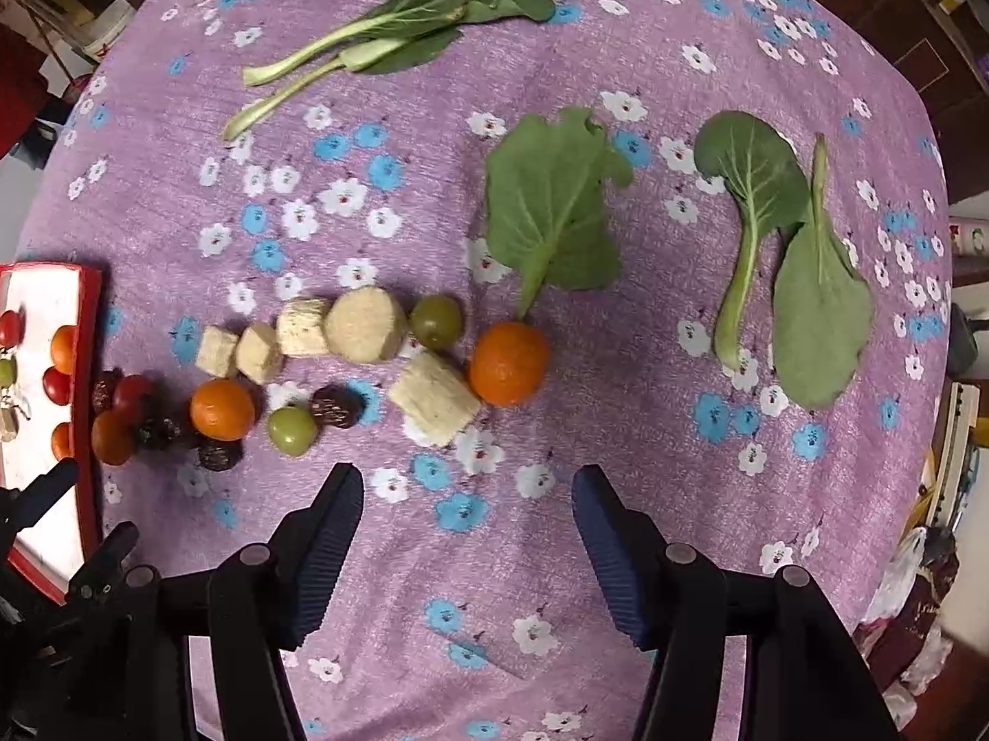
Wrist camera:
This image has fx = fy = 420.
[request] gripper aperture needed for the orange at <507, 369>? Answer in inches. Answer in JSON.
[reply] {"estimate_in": 1.2}
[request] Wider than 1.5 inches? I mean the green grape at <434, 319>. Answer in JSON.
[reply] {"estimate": false}
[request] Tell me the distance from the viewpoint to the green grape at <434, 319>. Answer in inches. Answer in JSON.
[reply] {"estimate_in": 7.3}
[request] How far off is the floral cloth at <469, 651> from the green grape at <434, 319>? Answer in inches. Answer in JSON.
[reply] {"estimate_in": 7.3}
